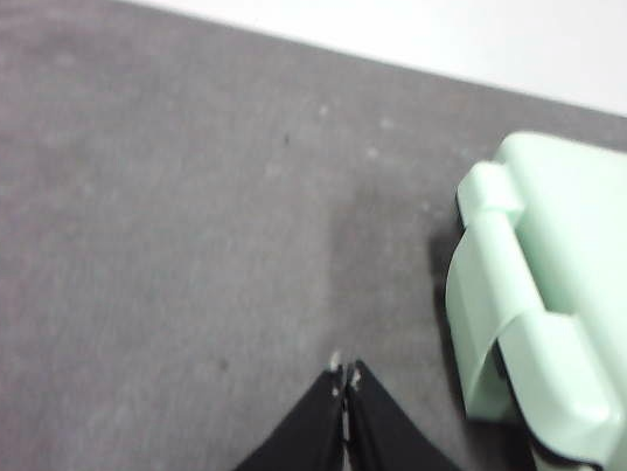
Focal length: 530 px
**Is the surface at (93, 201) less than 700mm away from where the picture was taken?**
yep

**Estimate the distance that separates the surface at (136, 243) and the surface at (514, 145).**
230mm

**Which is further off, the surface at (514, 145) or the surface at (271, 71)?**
the surface at (271, 71)

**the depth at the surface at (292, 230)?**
351mm

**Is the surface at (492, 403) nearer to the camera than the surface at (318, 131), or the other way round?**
the surface at (492, 403)

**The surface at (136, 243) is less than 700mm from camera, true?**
yep

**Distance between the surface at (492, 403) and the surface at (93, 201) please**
257mm

